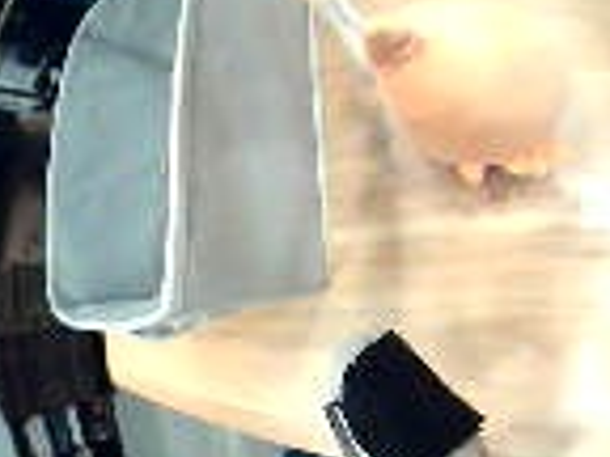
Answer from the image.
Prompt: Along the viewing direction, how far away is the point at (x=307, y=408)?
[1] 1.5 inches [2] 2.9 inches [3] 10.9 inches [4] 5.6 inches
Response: 3

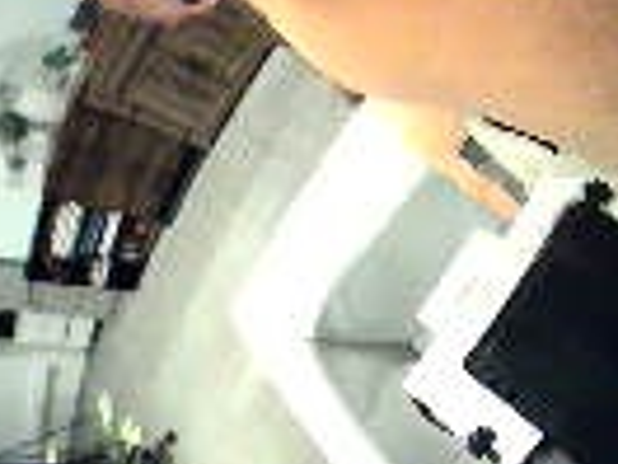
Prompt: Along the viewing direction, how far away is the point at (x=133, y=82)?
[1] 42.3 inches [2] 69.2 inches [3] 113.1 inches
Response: 2

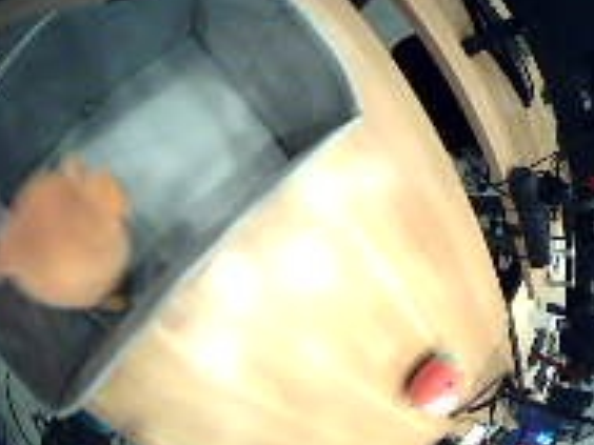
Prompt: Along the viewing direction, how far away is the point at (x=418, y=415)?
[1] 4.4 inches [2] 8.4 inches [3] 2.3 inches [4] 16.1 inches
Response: 4

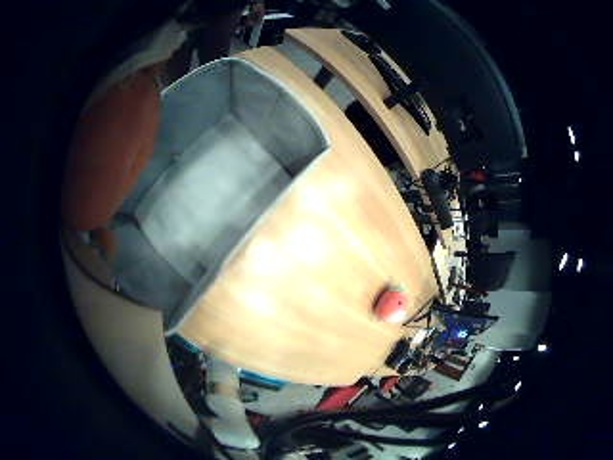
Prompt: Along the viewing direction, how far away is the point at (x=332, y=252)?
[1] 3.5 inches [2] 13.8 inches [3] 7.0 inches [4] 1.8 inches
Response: 2

